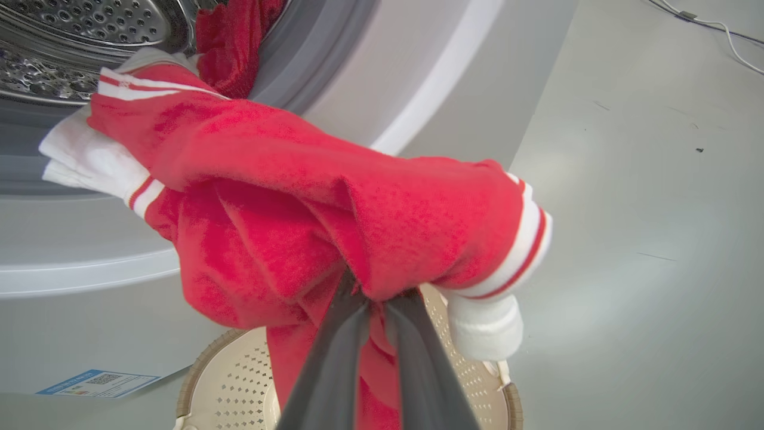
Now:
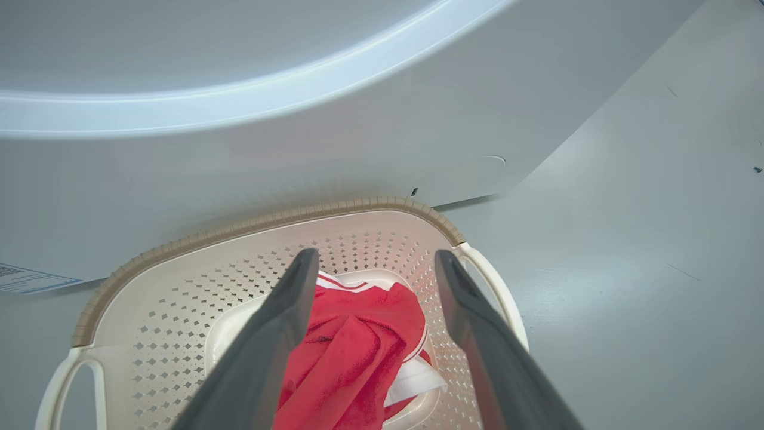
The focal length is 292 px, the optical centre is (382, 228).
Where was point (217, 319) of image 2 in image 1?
[269, 387]
